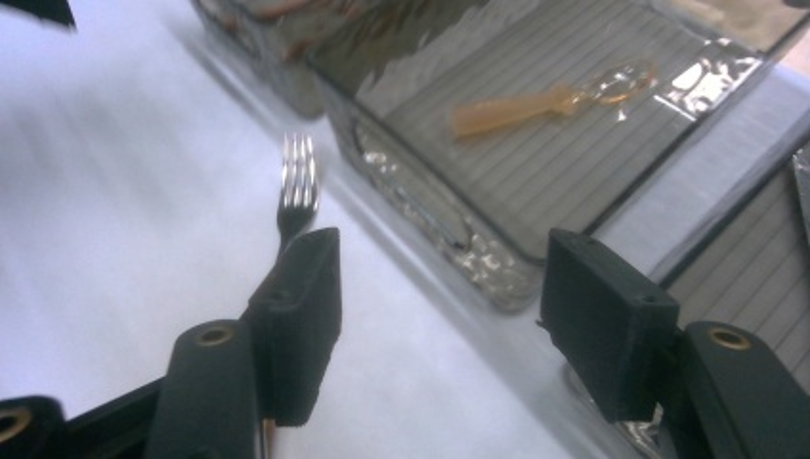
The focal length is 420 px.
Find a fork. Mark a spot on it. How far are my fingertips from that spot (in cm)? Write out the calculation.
Where the fingertips would meet: at (437, 253), depth ≈ 11.2 cm
Fork: at (298, 174), depth ≈ 26.2 cm
Ahead = object depth - fingertip depth = 26.2 - 11.2 = 15.0 cm
Right of the fingertips ≈ -7.5 cm
Down from the fingertips ≈ -4.1 cm
Total distance = √(ahead² + right² + down²) = √(15.0² + (-7.5)² + (-4.1)²) = 17.3 cm
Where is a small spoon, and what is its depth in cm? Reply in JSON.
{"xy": [480, 117], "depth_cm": 25.5}
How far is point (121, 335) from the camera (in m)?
0.224
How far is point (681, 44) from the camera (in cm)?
28.6
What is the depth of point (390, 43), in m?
0.237
